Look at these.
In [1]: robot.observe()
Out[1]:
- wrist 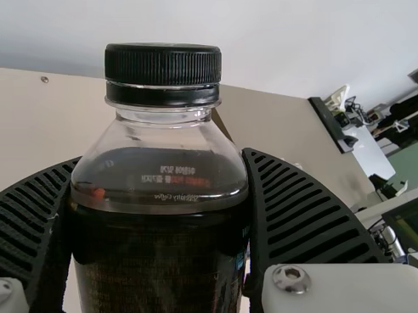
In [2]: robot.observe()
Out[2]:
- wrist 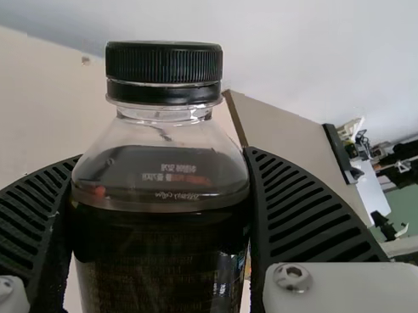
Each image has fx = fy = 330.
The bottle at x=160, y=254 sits 4 inches from the camera.
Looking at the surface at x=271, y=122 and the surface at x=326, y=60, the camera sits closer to the surface at x=326, y=60.
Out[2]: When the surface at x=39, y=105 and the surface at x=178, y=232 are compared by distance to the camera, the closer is the surface at x=178, y=232.
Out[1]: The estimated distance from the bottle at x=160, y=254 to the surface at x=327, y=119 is 69 inches.
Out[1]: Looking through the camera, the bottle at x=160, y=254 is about 4 inches away.
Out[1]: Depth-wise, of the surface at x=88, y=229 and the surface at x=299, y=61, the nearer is the surface at x=88, y=229.
